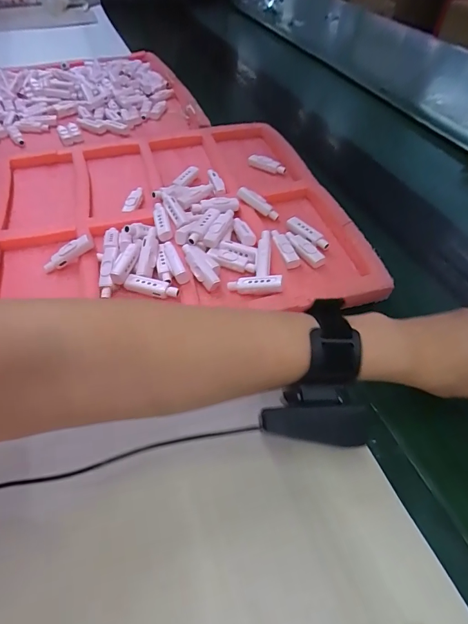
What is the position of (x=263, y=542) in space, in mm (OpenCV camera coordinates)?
(20, 155, 261)

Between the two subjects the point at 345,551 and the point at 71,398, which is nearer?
the point at 71,398

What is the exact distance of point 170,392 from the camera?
217 mm

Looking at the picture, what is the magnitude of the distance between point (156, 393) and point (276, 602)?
0.511 feet

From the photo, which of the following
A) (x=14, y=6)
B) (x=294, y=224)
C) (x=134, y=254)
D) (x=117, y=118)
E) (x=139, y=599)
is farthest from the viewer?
(x=14, y=6)

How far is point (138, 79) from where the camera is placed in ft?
2.294

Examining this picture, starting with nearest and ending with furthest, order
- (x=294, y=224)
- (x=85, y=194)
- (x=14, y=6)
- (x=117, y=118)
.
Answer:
(x=294, y=224) < (x=85, y=194) < (x=117, y=118) < (x=14, y=6)

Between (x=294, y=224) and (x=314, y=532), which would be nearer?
(x=314, y=532)

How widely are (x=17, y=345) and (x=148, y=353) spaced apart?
6.1cm

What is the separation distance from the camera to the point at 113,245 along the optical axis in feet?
1.334

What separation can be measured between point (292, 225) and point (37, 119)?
0.463m

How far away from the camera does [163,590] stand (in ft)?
0.810

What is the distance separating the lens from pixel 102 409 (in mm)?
207

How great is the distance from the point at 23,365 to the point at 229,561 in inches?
7.31

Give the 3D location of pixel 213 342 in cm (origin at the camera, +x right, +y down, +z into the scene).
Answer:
(-1.2, 1.7, 22.1)

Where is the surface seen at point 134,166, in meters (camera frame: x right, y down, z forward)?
(-0.141, -0.205, 0.548)

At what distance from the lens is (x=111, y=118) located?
0.634m

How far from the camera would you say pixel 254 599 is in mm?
244

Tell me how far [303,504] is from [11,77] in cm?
85.8

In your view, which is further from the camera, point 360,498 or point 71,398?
point 360,498

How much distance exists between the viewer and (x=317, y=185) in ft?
1.715

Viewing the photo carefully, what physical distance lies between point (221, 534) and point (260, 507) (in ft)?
0.105

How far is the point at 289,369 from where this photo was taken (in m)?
0.241
